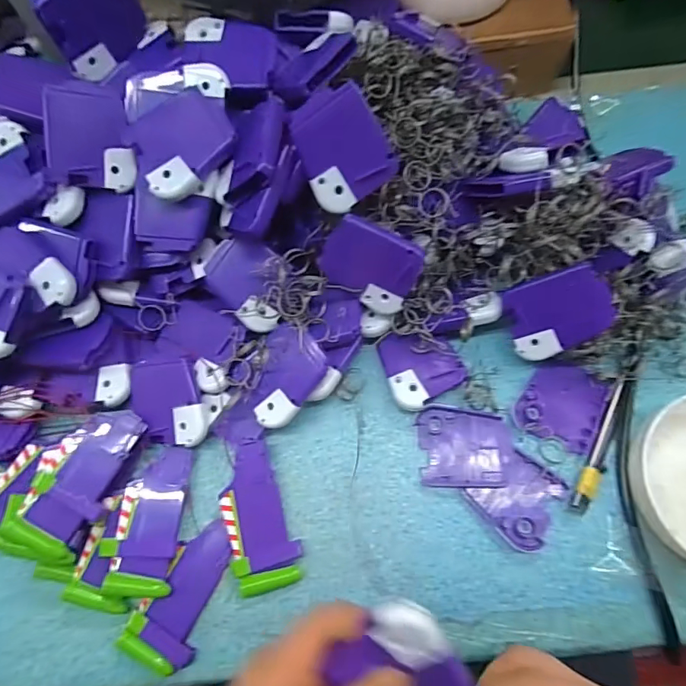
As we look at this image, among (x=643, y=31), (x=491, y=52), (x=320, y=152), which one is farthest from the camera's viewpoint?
(x=643, y=31)

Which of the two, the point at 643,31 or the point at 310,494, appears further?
the point at 643,31

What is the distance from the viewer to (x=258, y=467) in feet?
0.974

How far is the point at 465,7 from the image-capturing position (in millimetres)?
344

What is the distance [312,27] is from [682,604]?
43.1cm

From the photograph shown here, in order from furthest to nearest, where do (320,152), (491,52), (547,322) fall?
(491,52) > (547,322) > (320,152)

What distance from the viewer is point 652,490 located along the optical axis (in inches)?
10.55

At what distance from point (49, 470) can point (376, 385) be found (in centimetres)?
21.5

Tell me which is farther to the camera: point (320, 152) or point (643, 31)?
point (643, 31)

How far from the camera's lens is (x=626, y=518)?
0.930 ft

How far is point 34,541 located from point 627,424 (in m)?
0.376

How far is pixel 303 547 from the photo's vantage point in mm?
293

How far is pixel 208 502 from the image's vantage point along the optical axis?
30.7 centimetres

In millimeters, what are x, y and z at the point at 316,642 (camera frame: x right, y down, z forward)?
(-12, 129, 195)

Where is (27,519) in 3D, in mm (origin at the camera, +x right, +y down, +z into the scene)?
(-185, 103, 266)

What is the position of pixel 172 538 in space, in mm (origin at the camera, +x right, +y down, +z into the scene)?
(-109, 125, 288)

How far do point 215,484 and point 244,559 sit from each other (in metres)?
0.054

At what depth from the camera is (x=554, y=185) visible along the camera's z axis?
0.917 feet

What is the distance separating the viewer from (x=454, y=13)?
0.345 m

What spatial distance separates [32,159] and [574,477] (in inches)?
15.88

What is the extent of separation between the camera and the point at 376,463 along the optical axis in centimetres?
31.0

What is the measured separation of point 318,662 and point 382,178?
0.253 meters
